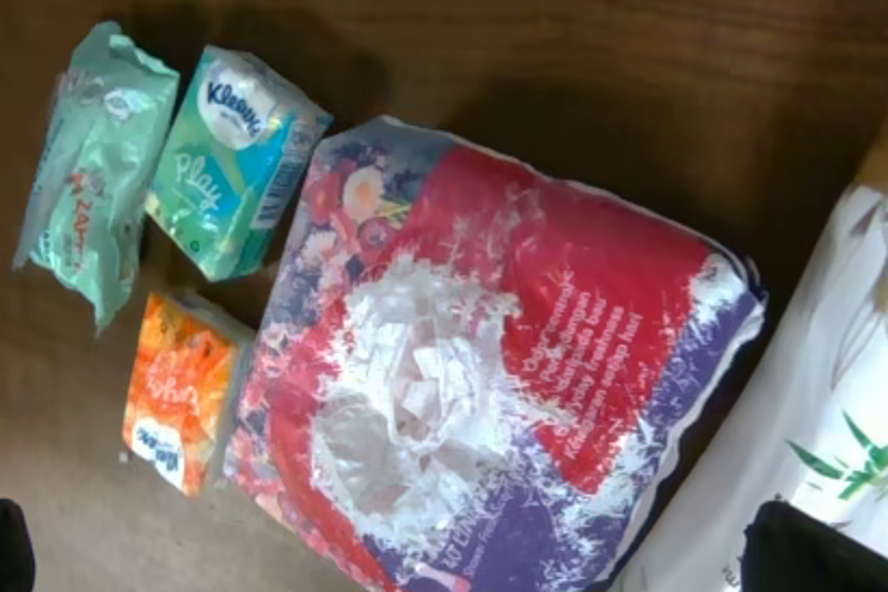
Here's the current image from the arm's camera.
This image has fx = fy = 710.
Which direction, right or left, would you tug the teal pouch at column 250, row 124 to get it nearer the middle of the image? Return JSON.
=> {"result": "right"}
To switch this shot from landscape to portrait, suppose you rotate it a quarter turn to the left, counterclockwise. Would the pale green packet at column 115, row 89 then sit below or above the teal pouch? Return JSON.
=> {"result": "below"}
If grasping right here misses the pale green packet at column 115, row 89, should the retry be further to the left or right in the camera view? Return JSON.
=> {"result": "left"}
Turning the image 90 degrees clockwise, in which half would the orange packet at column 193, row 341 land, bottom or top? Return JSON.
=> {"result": "top"}
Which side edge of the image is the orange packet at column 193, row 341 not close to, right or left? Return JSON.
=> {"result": "right"}
